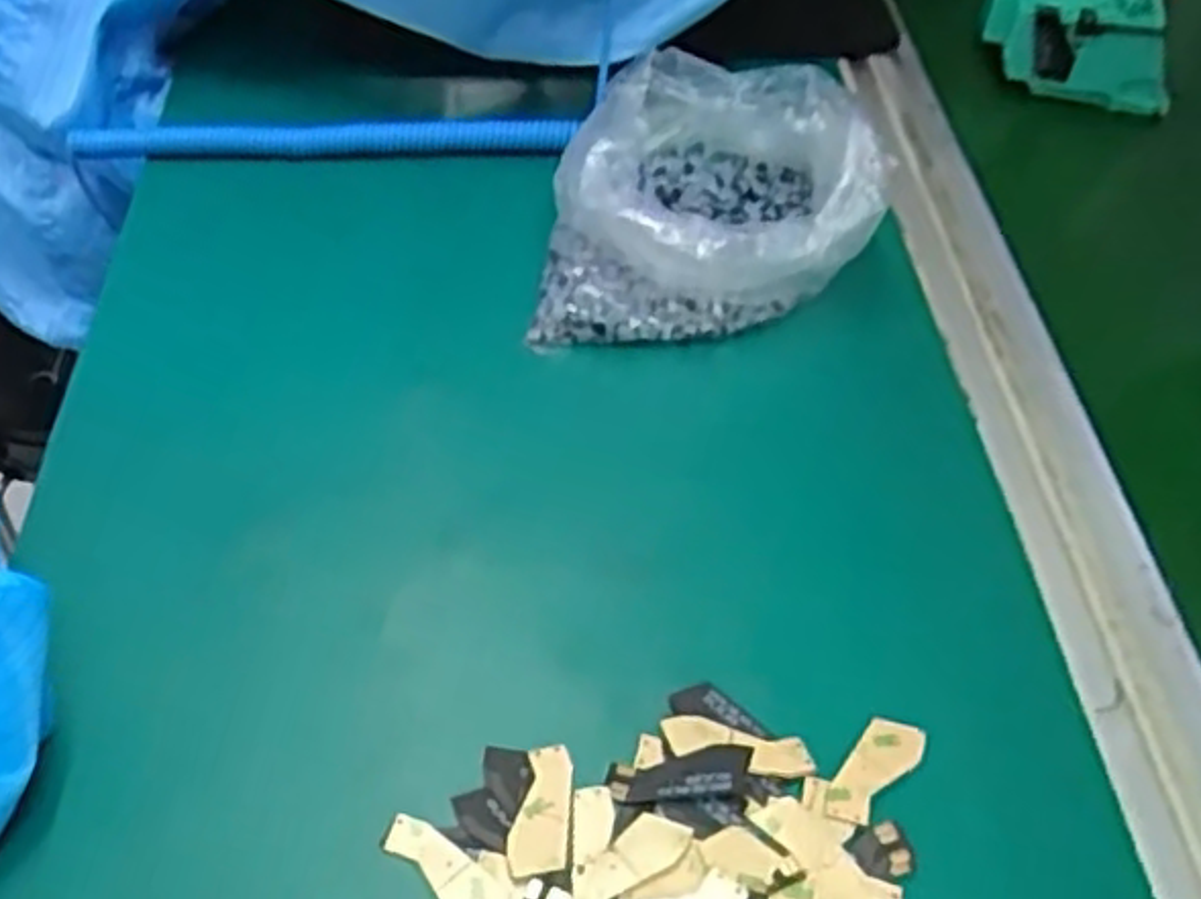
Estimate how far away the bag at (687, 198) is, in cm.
41.4
